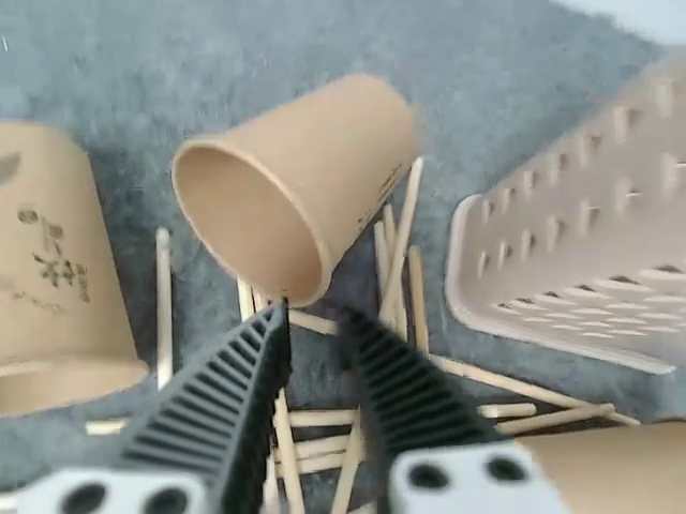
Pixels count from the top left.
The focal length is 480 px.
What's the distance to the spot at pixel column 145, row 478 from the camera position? 2.9 inches.
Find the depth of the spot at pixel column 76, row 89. Somewhere near 9.2 inches.
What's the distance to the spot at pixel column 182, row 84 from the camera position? The depth is 9.8 inches.
